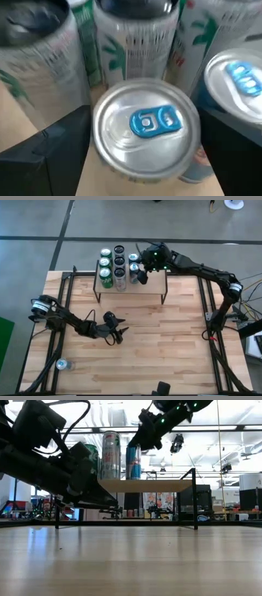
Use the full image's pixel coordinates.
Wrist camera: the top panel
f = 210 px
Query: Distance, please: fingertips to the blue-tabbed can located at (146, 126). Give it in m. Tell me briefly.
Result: 0.02m from the fingertips.
